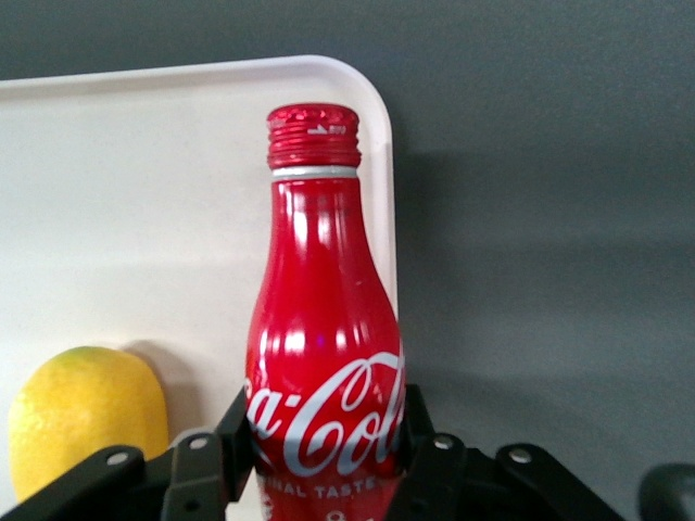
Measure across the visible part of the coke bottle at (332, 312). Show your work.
Real size ≈ 3.9 cm
Endpoints: (254, 312), (392, 312)
Size in the image = 392 - 254 = 138 px
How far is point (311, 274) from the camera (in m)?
0.111
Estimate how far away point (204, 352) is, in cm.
19.5
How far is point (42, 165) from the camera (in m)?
0.197
